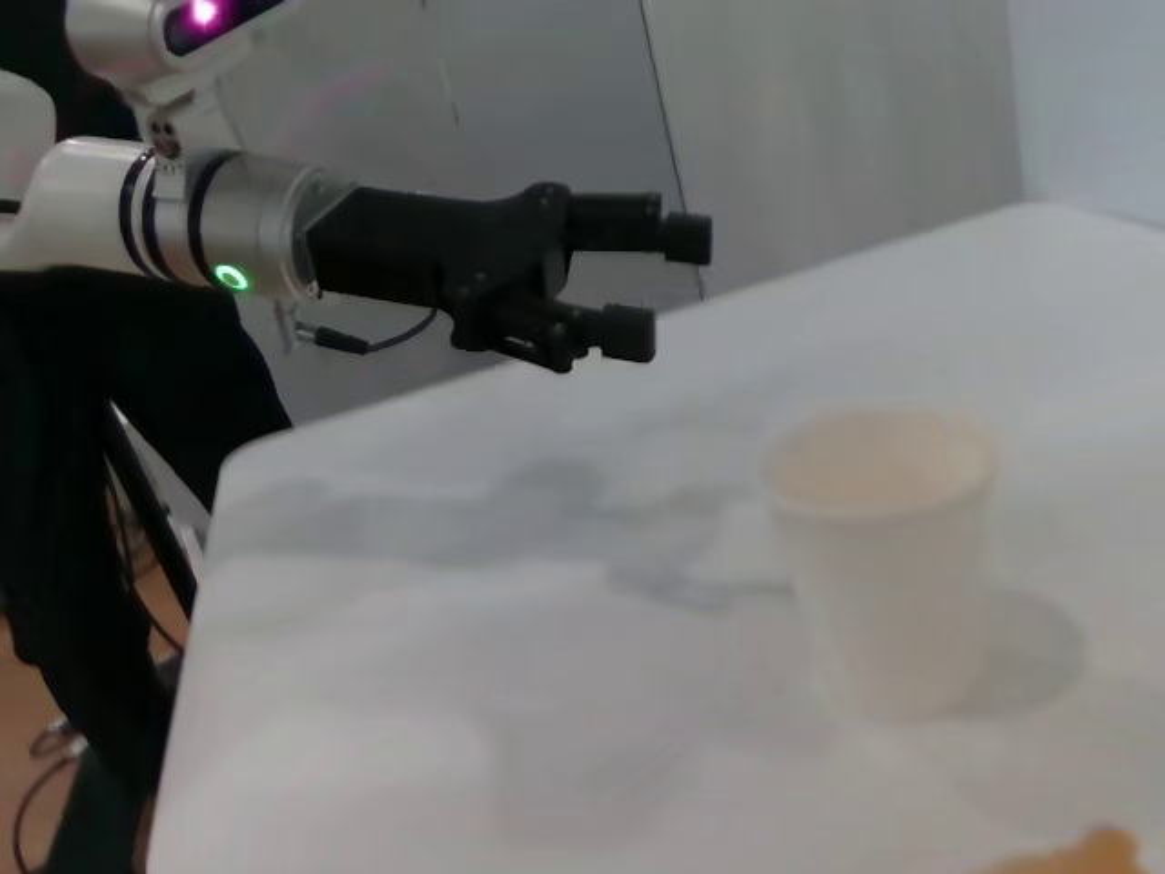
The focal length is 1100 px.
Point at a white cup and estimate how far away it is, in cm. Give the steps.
Location: (876, 490)
Endpoints: (881, 410), (881, 718)
Apparent size = 718 − 410 = 308 px
Physical size ≈ 10.3 cm
Depth = focal length × physical size ÷ apparent size = 1100 × 10.3 ÷ 308 = 36.8 cm
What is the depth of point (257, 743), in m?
0.434
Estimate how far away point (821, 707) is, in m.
0.380
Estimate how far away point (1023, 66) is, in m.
0.767
